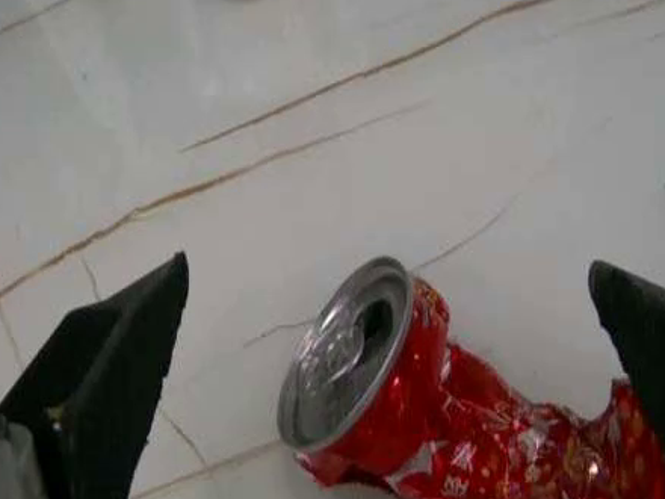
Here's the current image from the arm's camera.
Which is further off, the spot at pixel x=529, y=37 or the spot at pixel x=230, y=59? spot at pixel x=230, y=59
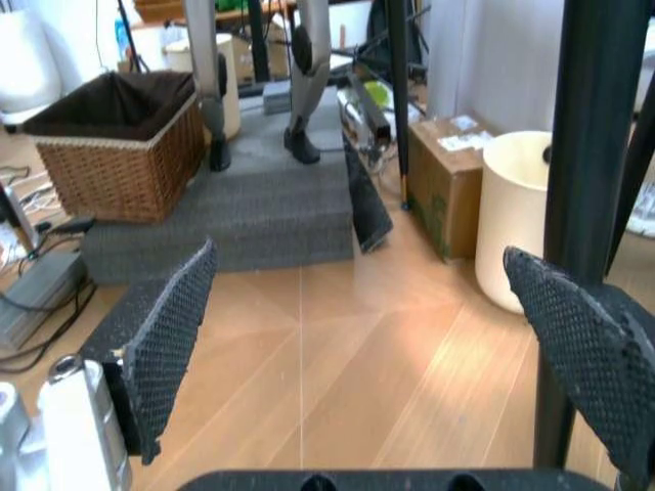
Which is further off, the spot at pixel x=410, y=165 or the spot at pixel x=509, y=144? spot at pixel x=410, y=165
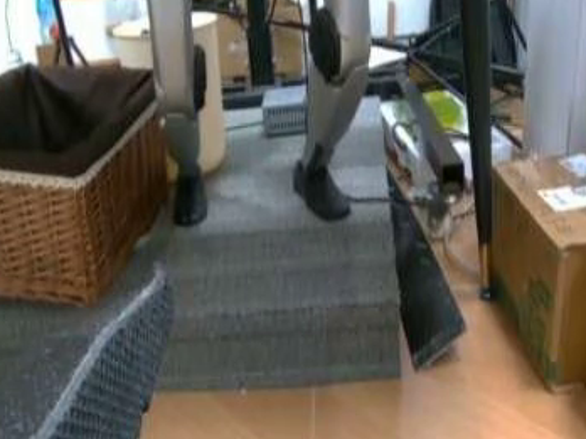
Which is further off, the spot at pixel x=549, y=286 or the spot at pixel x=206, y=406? spot at pixel x=206, y=406
